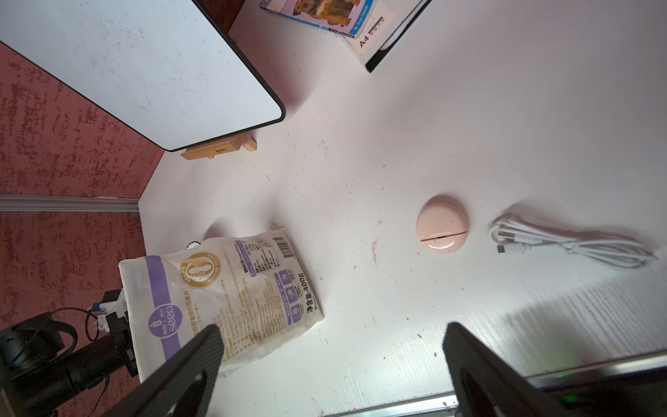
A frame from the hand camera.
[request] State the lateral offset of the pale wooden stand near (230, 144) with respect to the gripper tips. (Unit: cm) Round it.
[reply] 17cm left
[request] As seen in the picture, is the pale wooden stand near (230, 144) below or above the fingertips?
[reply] above
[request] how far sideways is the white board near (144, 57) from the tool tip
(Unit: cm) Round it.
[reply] 25cm left
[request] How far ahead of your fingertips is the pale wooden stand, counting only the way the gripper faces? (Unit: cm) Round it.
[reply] about 34cm
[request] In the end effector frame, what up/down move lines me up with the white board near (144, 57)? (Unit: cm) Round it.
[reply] 11cm up
